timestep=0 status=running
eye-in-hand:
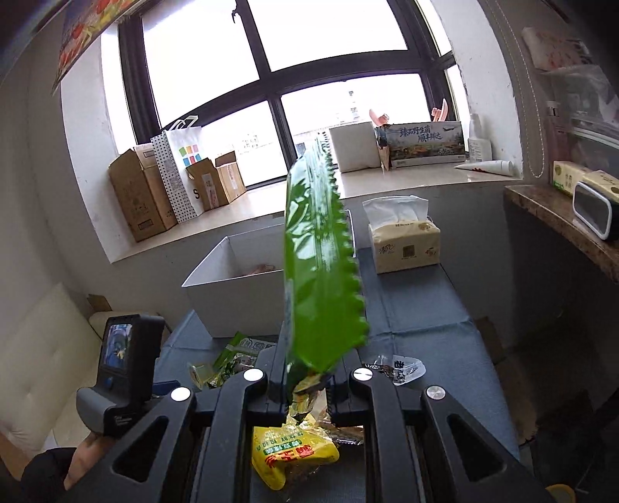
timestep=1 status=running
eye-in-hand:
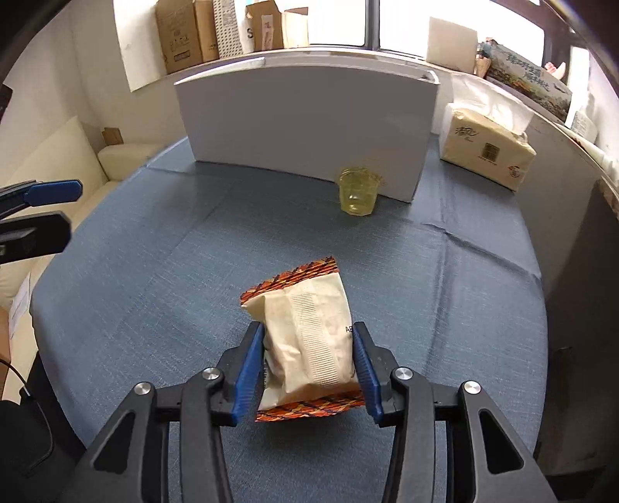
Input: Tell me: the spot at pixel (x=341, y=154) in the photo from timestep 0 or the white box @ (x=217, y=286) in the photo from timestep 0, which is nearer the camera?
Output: The white box @ (x=217, y=286) in the photo from timestep 0.
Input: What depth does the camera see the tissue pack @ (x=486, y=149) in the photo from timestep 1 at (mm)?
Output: Around 217 mm.
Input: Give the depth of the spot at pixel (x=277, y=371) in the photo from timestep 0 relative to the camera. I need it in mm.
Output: Around 79 mm.
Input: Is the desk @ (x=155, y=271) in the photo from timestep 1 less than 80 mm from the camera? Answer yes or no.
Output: No.
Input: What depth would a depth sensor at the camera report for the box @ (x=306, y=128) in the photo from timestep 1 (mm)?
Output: Around 191 mm.
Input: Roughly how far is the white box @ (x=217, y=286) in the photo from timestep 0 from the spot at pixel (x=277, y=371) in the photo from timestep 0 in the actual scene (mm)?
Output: Around 295 mm.
